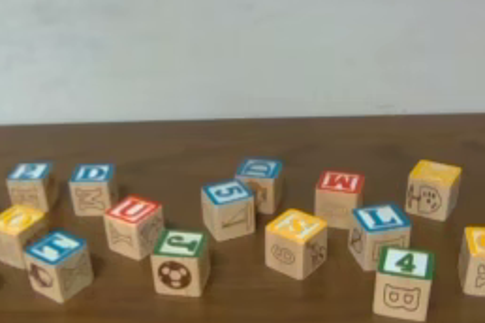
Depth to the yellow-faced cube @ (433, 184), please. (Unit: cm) Close to 43.0 cm.
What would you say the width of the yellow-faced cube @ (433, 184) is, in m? 0.033 m wide.
